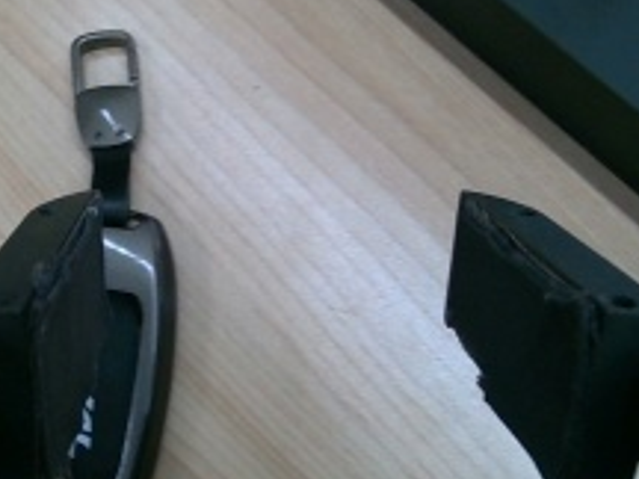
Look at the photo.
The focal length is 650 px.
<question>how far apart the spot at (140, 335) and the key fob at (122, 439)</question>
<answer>About 26 mm.</answer>
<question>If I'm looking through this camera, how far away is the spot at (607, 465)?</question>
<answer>About 78 mm.</answer>
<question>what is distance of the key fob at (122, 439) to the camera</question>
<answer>About 162 mm.</answer>
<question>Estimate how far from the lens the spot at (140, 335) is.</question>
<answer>About 168 mm.</answer>
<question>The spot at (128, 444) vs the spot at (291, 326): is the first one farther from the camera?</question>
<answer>No.</answer>
